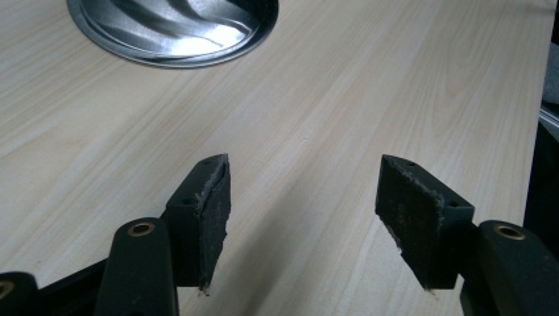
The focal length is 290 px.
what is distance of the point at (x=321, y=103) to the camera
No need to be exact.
7 inches

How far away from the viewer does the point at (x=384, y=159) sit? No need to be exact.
4 inches

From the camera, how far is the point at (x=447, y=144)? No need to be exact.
8 inches

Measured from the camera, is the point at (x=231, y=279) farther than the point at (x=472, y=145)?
No

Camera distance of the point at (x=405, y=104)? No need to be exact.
8 inches

